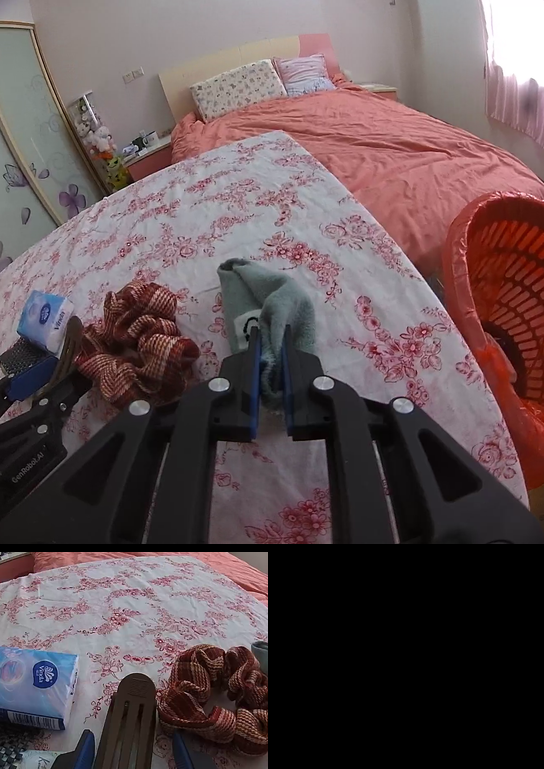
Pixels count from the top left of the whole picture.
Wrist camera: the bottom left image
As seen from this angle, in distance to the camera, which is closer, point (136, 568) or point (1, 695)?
point (1, 695)

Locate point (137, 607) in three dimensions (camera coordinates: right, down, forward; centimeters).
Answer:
(0.4, -6.0, 23.7)

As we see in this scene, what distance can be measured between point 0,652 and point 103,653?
8.5 cm

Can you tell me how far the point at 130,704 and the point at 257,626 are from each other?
0.199 metres

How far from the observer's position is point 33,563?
4.978 feet

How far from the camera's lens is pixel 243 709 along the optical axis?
0.114 meters

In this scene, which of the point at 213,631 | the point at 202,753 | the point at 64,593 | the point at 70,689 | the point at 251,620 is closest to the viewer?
the point at 202,753

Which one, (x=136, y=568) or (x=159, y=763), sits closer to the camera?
(x=159, y=763)

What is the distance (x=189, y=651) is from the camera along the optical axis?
0.149 metres

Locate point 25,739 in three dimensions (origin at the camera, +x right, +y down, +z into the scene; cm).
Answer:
(-6.9, 4.8, 11.6)

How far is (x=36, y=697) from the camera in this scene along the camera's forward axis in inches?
4.76

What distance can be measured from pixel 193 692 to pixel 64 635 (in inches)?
5.22

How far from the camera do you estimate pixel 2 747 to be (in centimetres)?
10.1

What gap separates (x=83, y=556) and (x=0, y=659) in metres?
1.225

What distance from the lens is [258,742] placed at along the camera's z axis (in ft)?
0.326

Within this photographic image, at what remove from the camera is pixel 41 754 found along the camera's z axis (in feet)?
0.350

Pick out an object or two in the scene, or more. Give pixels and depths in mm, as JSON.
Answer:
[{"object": "blue plastic-wrapped tissue pack", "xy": [27, 687], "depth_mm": 123}, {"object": "pale tube", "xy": [30, 763], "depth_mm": 99}]

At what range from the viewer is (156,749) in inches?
4.81
